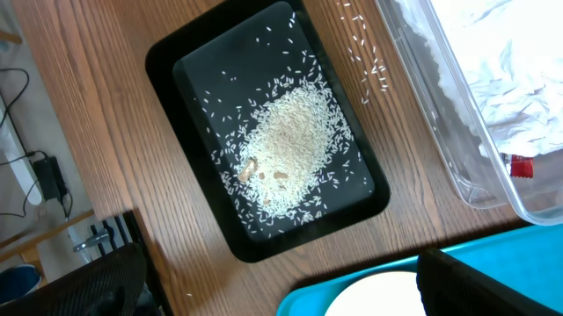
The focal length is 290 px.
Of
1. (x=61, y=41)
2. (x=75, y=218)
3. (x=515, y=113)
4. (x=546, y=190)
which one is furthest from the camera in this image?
(x=75, y=218)

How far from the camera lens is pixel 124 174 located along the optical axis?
38.1 centimetres

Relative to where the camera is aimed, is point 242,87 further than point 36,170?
No

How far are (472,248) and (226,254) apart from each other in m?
0.287

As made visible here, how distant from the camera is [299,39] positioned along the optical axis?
1.069ft

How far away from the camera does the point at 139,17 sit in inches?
14.12

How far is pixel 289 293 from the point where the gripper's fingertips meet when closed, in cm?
28.0

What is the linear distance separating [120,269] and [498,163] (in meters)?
0.249

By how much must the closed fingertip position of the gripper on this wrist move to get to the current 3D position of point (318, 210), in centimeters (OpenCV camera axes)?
(4.2, 2.6, 24.4)

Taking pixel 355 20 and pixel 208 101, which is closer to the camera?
pixel 355 20

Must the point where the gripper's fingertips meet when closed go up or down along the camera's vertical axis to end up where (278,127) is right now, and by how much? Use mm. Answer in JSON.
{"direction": "up", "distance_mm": 71}

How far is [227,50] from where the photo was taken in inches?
13.45

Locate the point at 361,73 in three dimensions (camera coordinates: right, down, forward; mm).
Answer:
(88, -97, 320)

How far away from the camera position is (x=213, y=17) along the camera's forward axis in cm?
32.9

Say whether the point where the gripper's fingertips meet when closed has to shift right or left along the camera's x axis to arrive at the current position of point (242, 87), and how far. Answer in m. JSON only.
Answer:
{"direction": "left", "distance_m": 0.048}

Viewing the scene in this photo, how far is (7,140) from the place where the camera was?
4.567 ft

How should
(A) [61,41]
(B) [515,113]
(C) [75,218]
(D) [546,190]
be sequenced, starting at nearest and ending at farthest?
(B) [515,113] < (D) [546,190] < (A) [61,41] < (C) [75,218]

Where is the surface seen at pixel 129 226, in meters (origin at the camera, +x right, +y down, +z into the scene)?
(-0.202, 0.089, 0.374)

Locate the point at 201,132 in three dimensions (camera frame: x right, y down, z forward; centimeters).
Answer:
(-10.2, -3.4, 35.6)

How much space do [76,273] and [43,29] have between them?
18.34 inches

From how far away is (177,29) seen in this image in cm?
35.0

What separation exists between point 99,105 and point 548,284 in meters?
0.572

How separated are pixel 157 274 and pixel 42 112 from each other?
145.9cm

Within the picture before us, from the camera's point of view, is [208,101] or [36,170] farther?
[36,170]

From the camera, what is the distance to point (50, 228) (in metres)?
1.413

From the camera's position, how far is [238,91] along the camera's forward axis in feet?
1.126

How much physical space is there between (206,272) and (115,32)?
33.3 cm
